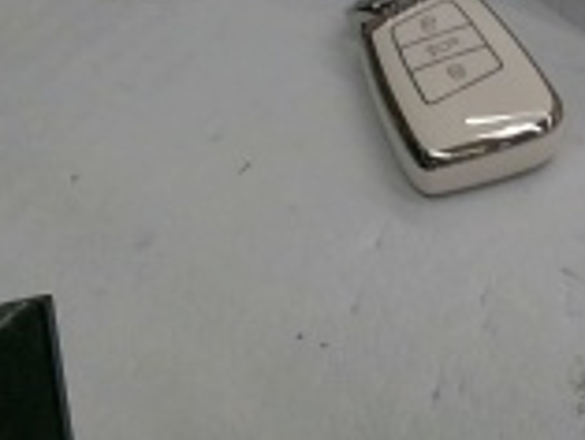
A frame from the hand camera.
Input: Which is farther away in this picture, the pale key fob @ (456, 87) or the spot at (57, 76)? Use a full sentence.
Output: Given the pale key fob @ (456, 87) and the spot at (57, 76), the farther one from the lens is the spot at (57, 76).
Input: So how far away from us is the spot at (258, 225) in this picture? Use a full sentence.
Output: From where the picture was taken, the spot at (258, 225) is about 7.7 inches away.
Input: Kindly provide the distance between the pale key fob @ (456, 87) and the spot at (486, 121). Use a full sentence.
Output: distance from the pale key fob @ (456, 87) to the spot at (486, 121) is roughly 0.5 inches
